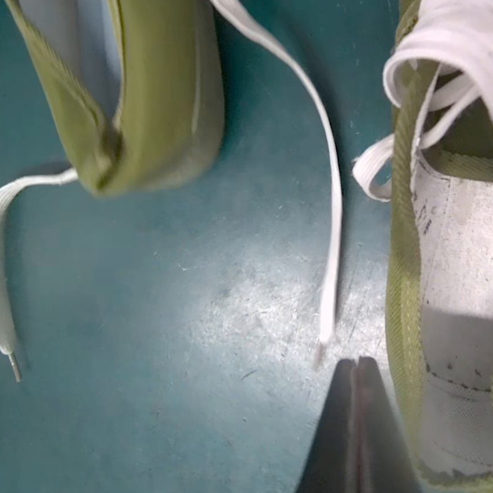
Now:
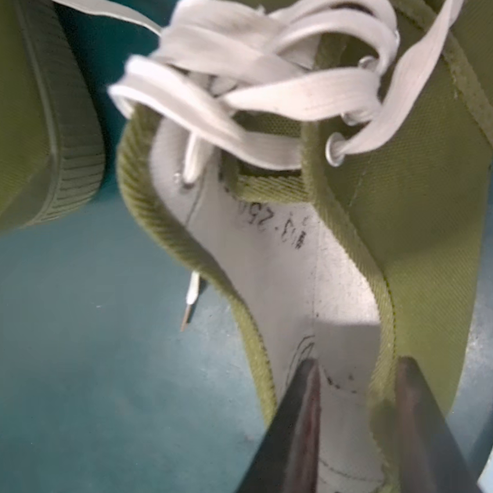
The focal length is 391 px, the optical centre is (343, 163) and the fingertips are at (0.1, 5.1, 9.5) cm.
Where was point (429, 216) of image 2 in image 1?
out of view
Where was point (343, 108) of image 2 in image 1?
out of view
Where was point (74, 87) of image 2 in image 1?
[211, 72]
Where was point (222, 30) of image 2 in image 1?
out of view
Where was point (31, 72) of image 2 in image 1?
[194, 53]
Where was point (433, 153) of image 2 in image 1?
out of view
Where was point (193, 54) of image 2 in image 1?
[476, 33]
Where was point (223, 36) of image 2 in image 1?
out of view
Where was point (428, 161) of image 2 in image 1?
out of view
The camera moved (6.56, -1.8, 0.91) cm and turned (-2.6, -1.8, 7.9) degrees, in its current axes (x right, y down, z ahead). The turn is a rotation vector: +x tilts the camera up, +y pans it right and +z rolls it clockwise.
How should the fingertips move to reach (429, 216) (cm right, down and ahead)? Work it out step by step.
In image 1: out of view, so can't triangulate
Depth ≈ 12.8 cm
Right of the camera = (x - centre x) · depth / focal length = (429 - 343) · 12.8 / 391 = 2.8 cm
Down from the camera = (y - centre y) · depth / focal length = (216 - 163) · 12.8 / 391 = 1.7 cm
From the fingertips = (right, down, depth) - fingertips = (2.8, 1.7, 12.8) - (0.1, 5.1, 9.5) = (2.7, -3.4, 3.3) cm
Is that point where the fingertips would close? no
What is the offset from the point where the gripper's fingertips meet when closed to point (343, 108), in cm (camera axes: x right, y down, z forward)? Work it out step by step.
In image 1: out of view, so can't triangulate
Depth ≈ 9.3 cm
Right of the camera = (x - centre x) · depth / focal length = (343 - 343) · 9.3 / 391 = 0.0 cm
Down from the camera = (y - centre y) · depth / focal length = (108 - 163) · 9.3 / 391 = -1.3 cm
From the fingertips = (right, down, depth) - fingertips = (0.0, -1.3, 9.3) - (0.1, 5.1, 9.5) = (-0.1, -6.4, -0.2) cm
Is that point where the fingertips would close? no
